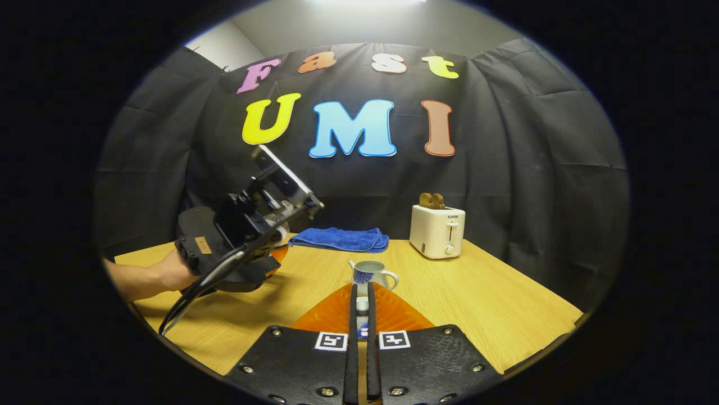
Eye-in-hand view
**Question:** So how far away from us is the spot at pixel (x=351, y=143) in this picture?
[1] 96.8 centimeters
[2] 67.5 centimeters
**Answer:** [2] 67.5 centimeters

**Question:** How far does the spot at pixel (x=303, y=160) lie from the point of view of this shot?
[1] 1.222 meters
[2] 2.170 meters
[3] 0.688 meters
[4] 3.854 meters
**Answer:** [3] 0.688 meters

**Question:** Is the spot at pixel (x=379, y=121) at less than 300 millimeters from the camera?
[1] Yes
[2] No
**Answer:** [2] No

